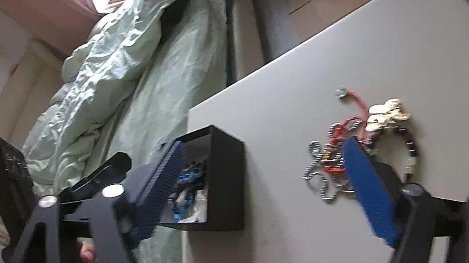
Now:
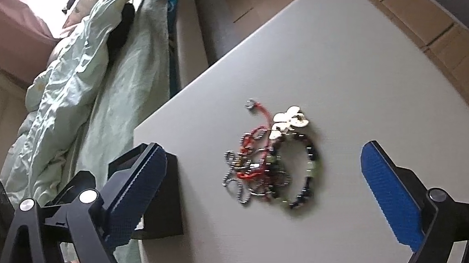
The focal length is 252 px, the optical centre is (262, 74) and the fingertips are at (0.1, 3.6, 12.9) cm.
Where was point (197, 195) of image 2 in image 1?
[268, 188]
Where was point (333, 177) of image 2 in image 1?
[435, 175]
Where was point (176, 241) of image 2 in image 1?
[234, 237]
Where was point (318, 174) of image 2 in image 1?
[419, 171]
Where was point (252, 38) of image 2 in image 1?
[339, 25]
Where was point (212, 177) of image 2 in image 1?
[289, 168]
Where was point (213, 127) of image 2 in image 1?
[293, 114]
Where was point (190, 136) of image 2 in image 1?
[262, 122]
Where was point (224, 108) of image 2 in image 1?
[307, 95]
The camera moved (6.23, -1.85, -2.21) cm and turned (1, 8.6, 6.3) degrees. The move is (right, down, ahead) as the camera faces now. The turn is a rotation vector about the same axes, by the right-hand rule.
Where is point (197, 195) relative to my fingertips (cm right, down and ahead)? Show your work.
Same point in image 1: (268, 188)
Lens distortion: too large to triangulate
Estimated depth ≈ 27.7 cm
Right of the camera ≈ -8.0 cm
Down from the camera ≈ 15.0 cm
From the fingertips = (right, down, depth) − fingertips = (-8.0, 15.0, 27.7) − (0.1, 3.6, 12.9) = (-8.1, 11.4, 14.8) cm
Between the fingers? no
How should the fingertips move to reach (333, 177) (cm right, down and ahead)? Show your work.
Same point in image 1: (435, 175)
Lens distortion: too large to triangulate
Estimated depth ≈ 20.2 cm
Right of the camera ≈ 6.3 cm
Down from the camera ≈ 9.1 cm
From the fingertips = (right, down, depth) − fingertips = (6.3, 9.1, 20.2) − (0.1, 3.6, 12.9) = (6.2, 5.5, 7.3) cm
Between the fingers? no
